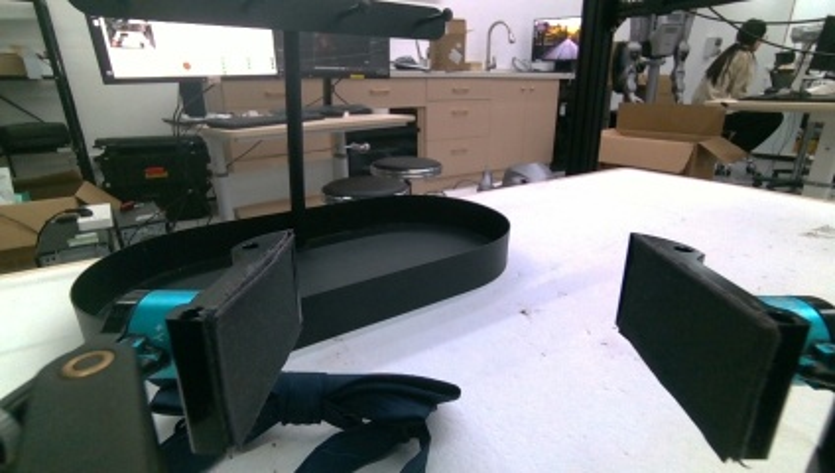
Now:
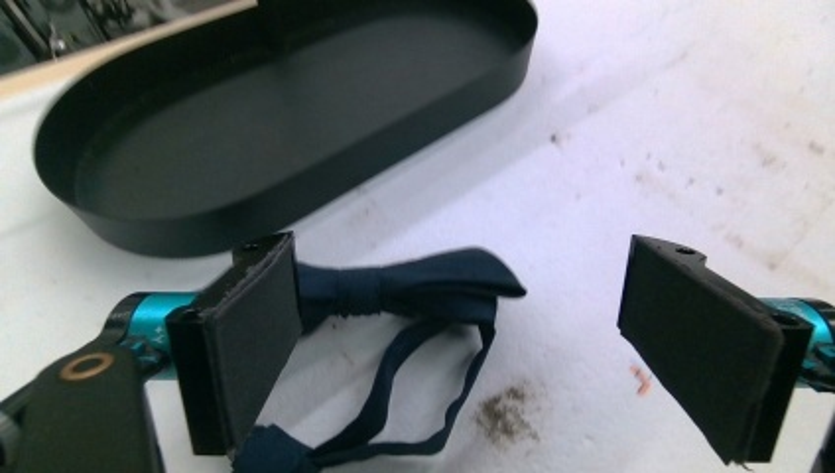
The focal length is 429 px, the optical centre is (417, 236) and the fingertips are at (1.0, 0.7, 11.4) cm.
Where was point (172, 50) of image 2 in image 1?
[219, 234]
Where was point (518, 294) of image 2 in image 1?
[454, 394]
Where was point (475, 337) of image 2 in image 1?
[415, 451]
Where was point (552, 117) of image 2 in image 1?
[524, 297]
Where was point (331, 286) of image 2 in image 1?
[277, 385]
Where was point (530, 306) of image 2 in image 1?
[483, 442]
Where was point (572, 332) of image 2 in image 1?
[526, 470]
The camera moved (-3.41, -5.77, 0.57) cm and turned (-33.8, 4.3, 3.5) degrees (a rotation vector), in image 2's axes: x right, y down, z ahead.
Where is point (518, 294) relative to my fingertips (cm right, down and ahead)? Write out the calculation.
In image 1: (454, 394)
Lens distortion: small
With the camera's turn undone = (454, 394) rotated by (33.8, -4.3, -3.5) degrees = (422, 131)
Disparity in y = 131 - 294 = -163 px
Pixels from centre = 131 - 236 = -105 px
Depth = (focal length · move down - pixels from centre · move ahead) / disparity = (429 · (-5.77) - (-105) · 0.57) / (-163) = (-2475.33 - (-59.85)) / (-163) = -2415.48 / (-163) = 14.8 cm
Right of the camera = (x - centre x) · depth / focal length = (518 - 417) · 14.8 / 429 = 3.5 cm
Down from the camera = (y - centre y) · depth / focal length = (294 - 236) · 14.8 / 429 = 2.0 cm
Offset = (right, down, depth) - fingertips = (3.5, 2.0, 14.8) - (1.0, 0.7, 11.4) = (2.5, 1.3, 3.4) cm
Between the fingers? no
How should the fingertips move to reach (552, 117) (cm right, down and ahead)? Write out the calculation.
In image 1: (524, 297)
Lens distortion: small
With the camera's turn undone = (524, 297) rotated by (33.8, -4.3, -3.5) degrees = (494, 24)
Disparity in y = 24 - 117 = -93 px
Pixels from centre = 24 - 236 = -212 px
Depth = (focal length · move down - pixels from centre · move ahead) / disparity = (429 · (-5.77) - (-212) · 0.57) / (-93) = (-2475.33 - (-120.84)) / (-93) = -2354.49 / (-93) = 25.3 cm
Right of the camera = (x - centre x) · depth / focal length = (552 - 417) · 25.3 / 429 = 8.0 cm
Down from the camera = (y - centre y) · depth / focal length = (117 - 236) · 25.3 / 429 = -7.0 cm
Offset = (right, down, depth) - fingertips = (8.0, -7.0, 25.3) - (1.0, 0.7, 11.4) = (7.0, -7.7, 13.9) cm
Between the fingers? no
